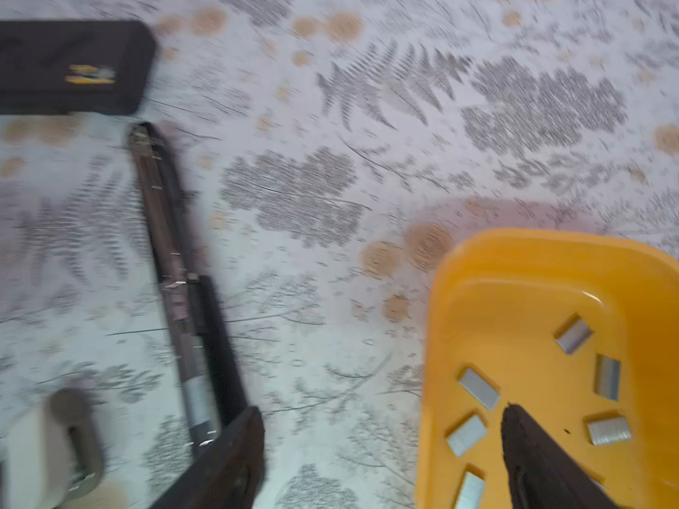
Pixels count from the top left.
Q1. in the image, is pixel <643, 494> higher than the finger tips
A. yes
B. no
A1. B

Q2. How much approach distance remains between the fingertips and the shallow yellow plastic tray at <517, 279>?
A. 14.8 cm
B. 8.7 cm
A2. A

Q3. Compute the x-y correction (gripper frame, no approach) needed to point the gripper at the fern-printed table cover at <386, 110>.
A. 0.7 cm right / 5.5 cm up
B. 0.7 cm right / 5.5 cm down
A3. A

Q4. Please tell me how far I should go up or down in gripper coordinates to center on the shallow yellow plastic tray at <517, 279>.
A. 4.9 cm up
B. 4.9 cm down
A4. B

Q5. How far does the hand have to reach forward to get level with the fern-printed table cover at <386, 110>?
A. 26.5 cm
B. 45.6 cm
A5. A

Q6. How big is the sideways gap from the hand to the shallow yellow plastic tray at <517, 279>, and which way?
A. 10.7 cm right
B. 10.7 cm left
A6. A

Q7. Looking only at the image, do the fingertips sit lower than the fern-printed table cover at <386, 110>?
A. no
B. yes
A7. B

